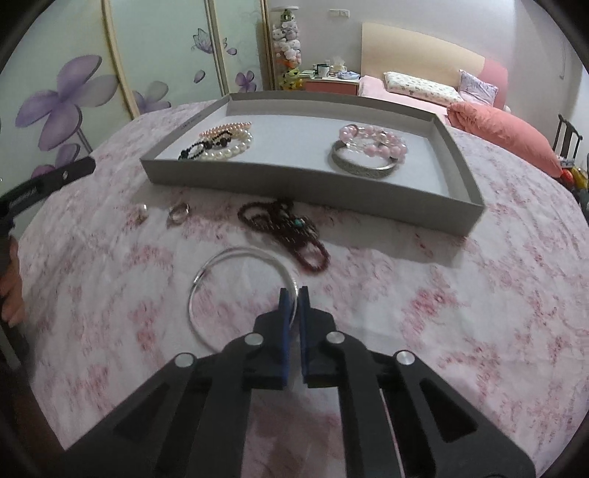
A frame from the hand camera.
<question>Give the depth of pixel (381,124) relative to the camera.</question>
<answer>Roughly 26.9 centimetres.</answer>
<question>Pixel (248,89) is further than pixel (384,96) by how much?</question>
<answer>It's 35.1 centimetres deeper.</answer>
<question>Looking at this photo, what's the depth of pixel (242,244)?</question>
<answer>I'd say 15.8 centimetres.</answer>
